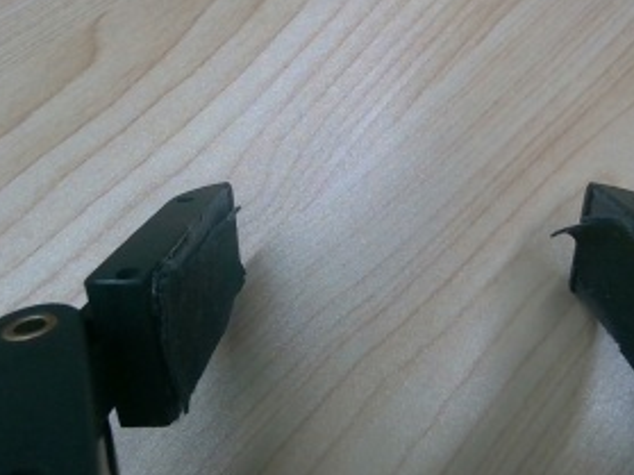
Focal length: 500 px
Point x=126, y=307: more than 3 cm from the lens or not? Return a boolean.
True

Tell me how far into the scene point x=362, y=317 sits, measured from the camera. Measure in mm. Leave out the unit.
103

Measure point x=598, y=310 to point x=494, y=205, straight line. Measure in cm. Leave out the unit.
3.7

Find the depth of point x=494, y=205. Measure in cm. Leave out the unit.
11.0

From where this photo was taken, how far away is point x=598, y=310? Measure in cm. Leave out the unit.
8.0

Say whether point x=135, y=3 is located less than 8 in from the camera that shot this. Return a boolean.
True

